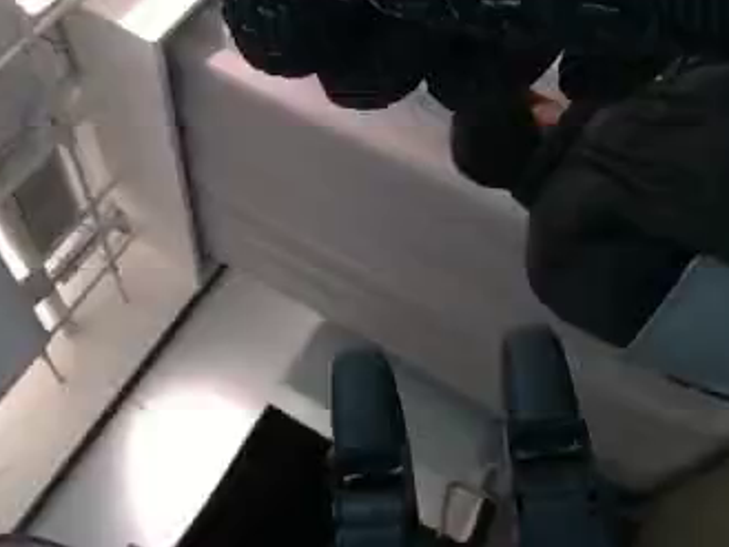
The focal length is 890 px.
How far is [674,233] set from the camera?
126.0 centimetres

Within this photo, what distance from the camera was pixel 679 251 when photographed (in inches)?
51.08

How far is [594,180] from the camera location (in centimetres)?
138.6

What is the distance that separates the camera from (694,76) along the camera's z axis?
1312 mm

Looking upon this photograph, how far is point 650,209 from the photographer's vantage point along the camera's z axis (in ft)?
4.224

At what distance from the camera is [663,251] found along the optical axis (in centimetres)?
131.5

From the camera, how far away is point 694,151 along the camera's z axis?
4.081ft

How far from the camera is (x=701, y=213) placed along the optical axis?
4.024 ft

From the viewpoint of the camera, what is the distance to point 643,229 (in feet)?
4.265
